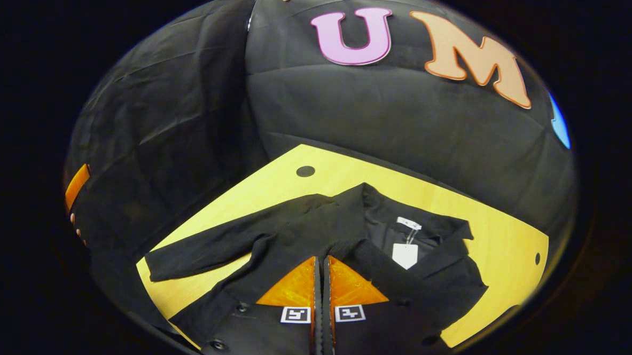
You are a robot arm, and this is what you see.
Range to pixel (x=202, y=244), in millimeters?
about 289 mm

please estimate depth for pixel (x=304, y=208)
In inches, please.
about 13.9 in

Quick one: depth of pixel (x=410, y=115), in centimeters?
about 41.7 cm

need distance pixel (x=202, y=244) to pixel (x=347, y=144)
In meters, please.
about 0.566 m

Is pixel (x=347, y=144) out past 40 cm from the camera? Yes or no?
yes

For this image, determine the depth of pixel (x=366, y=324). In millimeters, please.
about 45 mm

